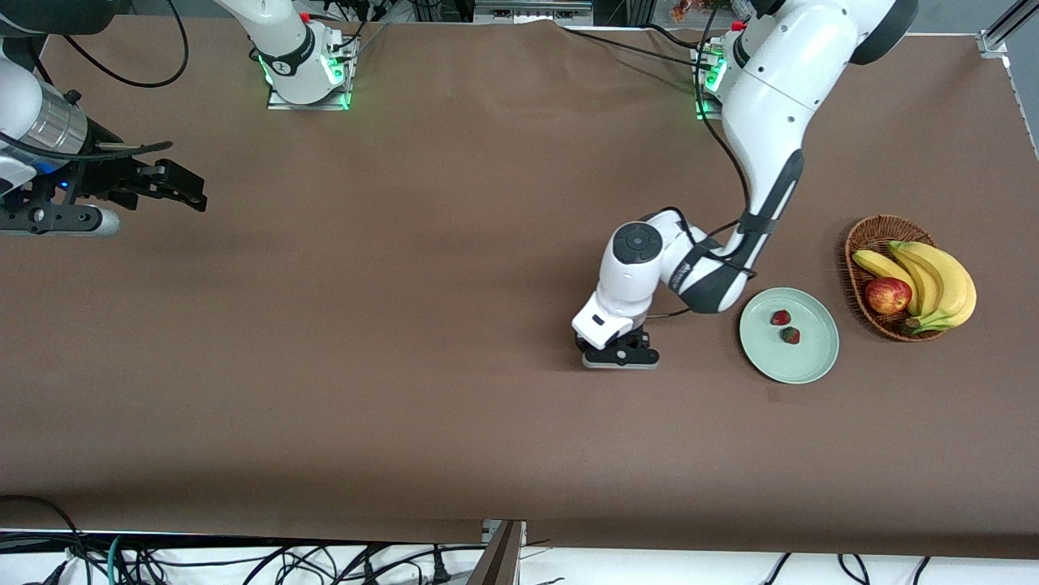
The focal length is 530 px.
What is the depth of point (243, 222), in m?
1.16
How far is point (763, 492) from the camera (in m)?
0.98
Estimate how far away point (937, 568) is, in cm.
95.3
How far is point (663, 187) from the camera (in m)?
1.19
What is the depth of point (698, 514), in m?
0.97
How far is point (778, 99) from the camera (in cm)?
65.0
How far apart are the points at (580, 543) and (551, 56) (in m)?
1.07
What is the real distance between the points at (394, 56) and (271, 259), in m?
0.58
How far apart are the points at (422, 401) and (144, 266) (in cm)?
67.4
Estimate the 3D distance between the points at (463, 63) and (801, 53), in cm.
85.0
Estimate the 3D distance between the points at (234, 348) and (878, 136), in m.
1.50
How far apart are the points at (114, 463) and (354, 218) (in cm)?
65.1
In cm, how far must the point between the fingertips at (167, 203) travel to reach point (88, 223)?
19.4
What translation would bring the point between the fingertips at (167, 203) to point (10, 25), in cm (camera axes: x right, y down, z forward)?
4.5, -10.0, -25.8
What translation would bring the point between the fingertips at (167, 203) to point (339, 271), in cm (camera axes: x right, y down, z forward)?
7.4, 7.1, 43.8
